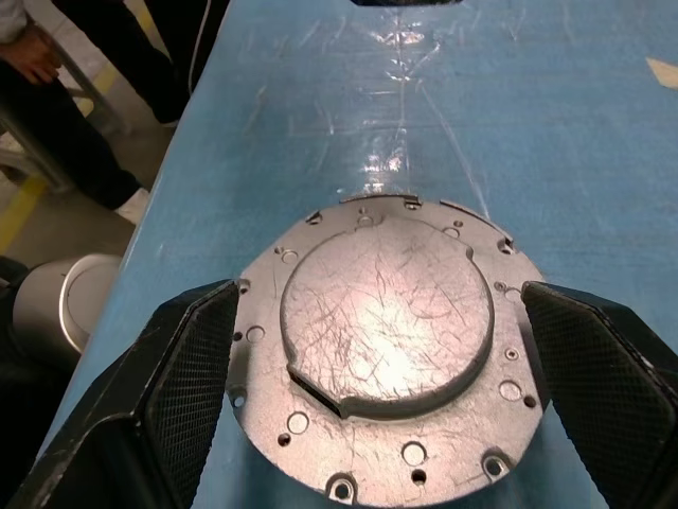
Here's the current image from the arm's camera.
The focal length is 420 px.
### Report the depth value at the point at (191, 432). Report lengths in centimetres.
7.2 centimetres.

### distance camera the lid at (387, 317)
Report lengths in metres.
0.099 metres.

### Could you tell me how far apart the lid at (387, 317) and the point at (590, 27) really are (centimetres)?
26.5 centimetres.

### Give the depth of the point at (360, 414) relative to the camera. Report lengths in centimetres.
9.1 centimetres.

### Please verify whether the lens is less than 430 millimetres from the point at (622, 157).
Yes.

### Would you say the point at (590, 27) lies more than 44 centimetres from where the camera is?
No.

